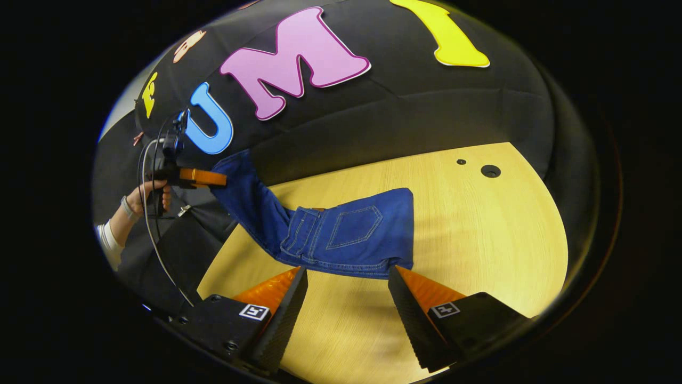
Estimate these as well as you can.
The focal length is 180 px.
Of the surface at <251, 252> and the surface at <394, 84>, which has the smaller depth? the surface at <394, 84>
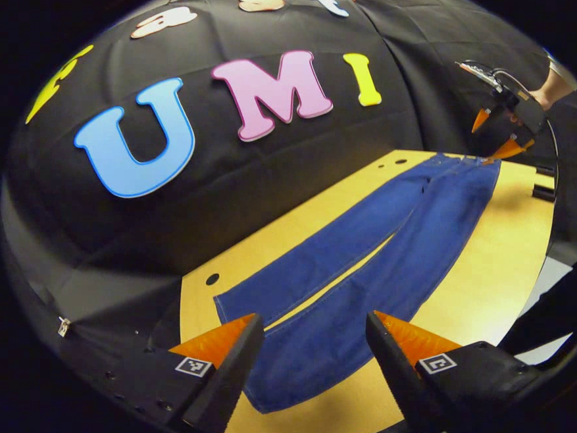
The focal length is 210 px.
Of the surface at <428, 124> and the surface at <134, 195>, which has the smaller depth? the surface at <134, 195>
